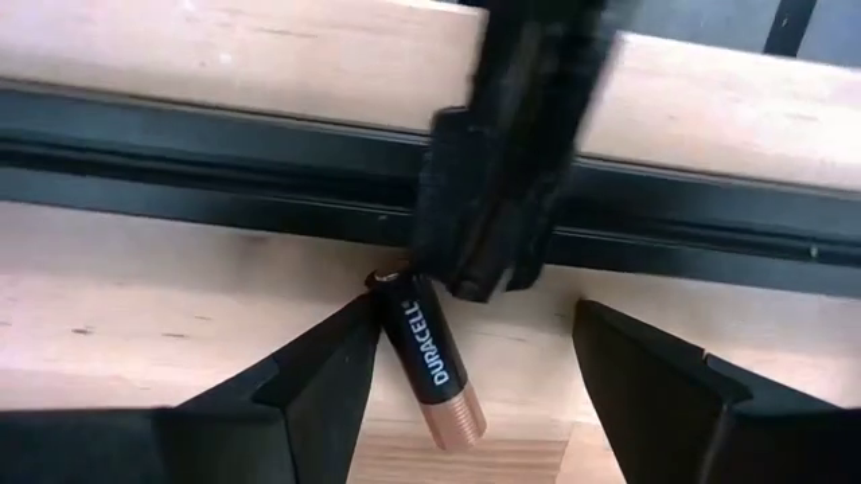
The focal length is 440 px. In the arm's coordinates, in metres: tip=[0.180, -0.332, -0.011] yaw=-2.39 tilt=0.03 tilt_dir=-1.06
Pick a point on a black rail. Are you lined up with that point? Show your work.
Black rail: at (202, 182)
Going straight down, the gripper lands at: (481, 316)
Gap right in the image ≈ -0.056 m
Gap up in the image ≈ 0.036 m
Image right, in the arm's axes = (cos(yaw), sin(yaw)) = (cos(-2.39), sin(-2.39)) = (-0.731, -0.683)
Image up, in the arm's axes = (-sin(yaw), cos(yaw)) = (0.683, -0.731)
Move = gap right × image right + gap up × image up = -0.056 × (-0.731, -0.683) + 0.036 × (0.683, -0.731) = (0.066, 0.012) m
New position = tip + move = (0.180, -0.332) + (0.066, 0.012) = (0.246, -0.320) m
Length of the move = √(0.066² + 0.012²) = 0.067 m
Lined up (within 0.02 m)? 0.067 ≥ 0.02, so no
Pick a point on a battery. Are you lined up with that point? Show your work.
Battery: at (429, 356)
Going straight down, the gripper lands at: (481, 316)
Gap right in the image ≈ -0.013 m
Gap up in the image ≈ 0.000 m
Image right, in the arm's axes = (cos(yaw), sin(yaw)) = (cos(-2.39), sin(-2.39)) = (-0.731, -0.683)
Image up, in the arm's axes = (-sin(yaw), cos(yaw)) = (0.683, -0.731)
Move = gap right × image right + gap up × image up = -0.013 × (-0.731, -0.683) + 0.000 × (0.683, -0.731) = (0.010, 0.009) m
New position = tip + move = (0.180, -0.332) + (0.010, 0.009) = (0.190, -0.323) m
Length of the move = √(0.010² + 0.009²) = 0.013 m
Lined up (within 0.02 m)? 0.013 < 0.02, so yes
